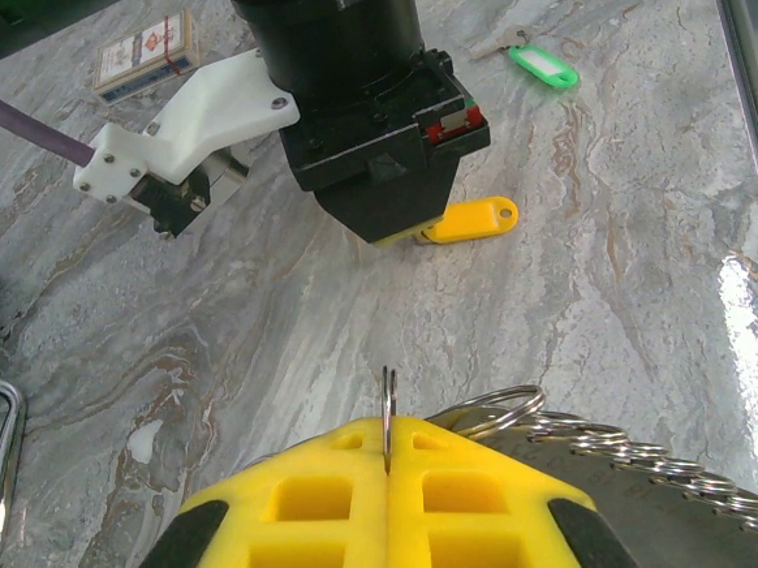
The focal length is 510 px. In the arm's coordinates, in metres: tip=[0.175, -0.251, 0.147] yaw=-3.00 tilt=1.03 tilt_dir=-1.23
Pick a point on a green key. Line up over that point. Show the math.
Green key: pixel (543, 68)
Where the gripper would land: (488, 513)
Offset right in the image ~ 0.057 m
Offset up in the image ~ 0.226 m
Image right, in the arm's axes = (cos(yaw), sin(yaw)) = (cos(-3.00), sin(-3.00)) = (-0.990, -0.141)
Image up, in the arm's axes = (-sin(yaw), cos(yaw)) = (0.141, -0.990)
Move = offset right * image right + offset up * image up = 0.057 * (-0.990, -0.141) + 0.226 * (0.141, -0.990) = (-0.025, -0.232) m
Goal = tip + move = (0.175, -0.251) + (-0.025, -0.232) = (0.150, -0.483) m
Length of the move = sqrt((-0.025)**2 + (-0.232)**2) = 0.233 m
Lined up to begin with (within 0.02 m)? 0.233 >= 0.02, so no
